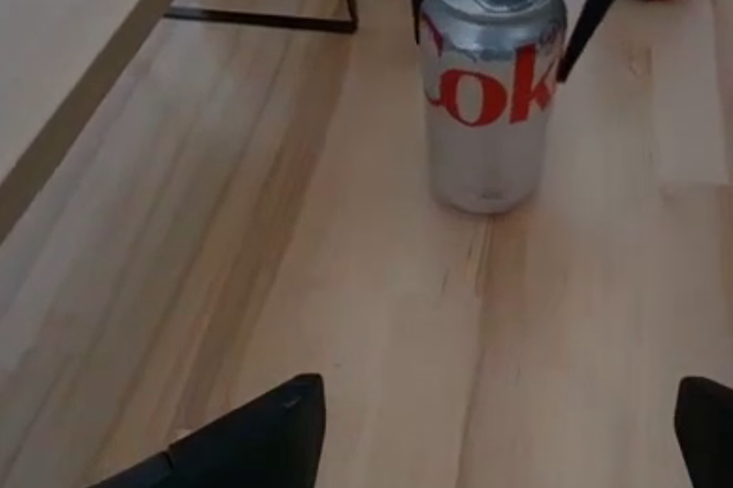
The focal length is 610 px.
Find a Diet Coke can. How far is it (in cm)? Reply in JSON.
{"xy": [494, 19], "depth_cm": 24.7}
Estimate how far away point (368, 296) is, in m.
0.320
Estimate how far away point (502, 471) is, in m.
0.270
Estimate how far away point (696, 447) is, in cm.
10.0
